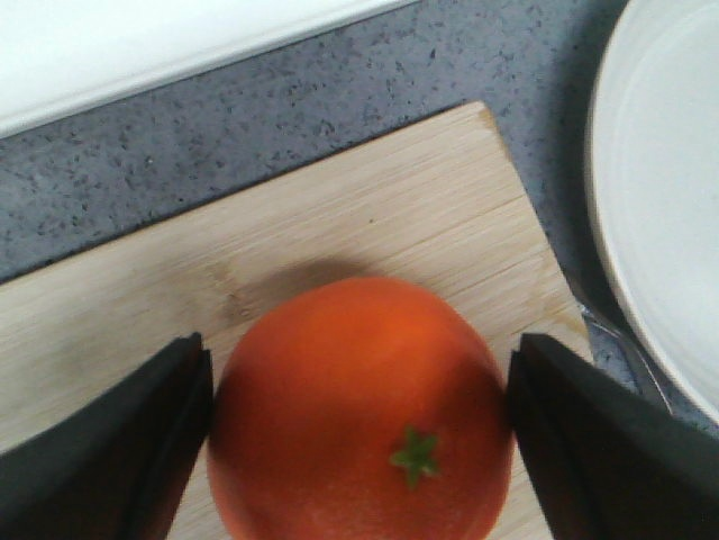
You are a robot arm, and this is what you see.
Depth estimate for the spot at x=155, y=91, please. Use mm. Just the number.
174

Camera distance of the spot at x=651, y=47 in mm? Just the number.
201

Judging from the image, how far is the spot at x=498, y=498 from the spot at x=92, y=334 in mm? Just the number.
109

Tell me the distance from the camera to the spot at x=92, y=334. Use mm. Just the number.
148

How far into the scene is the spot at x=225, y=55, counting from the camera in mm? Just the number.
167

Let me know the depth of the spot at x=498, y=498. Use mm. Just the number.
108

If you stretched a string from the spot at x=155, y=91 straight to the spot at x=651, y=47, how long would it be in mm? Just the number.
173

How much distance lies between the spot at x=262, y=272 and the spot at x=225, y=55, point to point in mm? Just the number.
67

